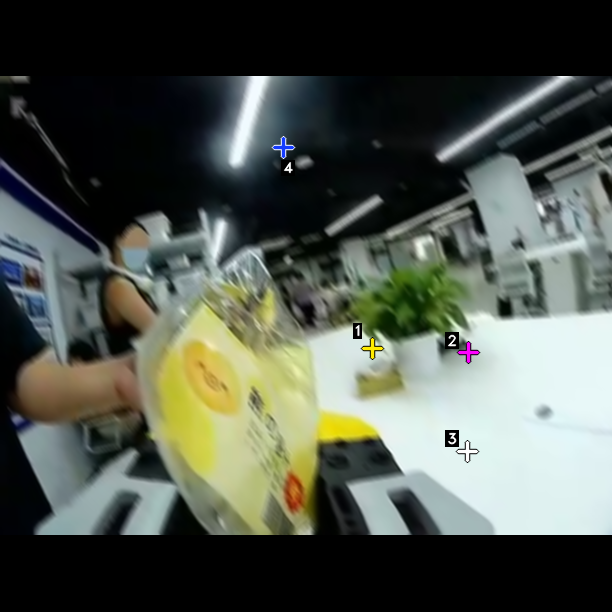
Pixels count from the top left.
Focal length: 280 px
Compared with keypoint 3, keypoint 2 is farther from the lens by 1.4 feet.
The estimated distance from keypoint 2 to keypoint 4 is 9.5 feet.
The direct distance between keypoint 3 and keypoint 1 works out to 2.9 feet.
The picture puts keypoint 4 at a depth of 9.2 feet.
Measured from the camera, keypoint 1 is 4.1 feet away.
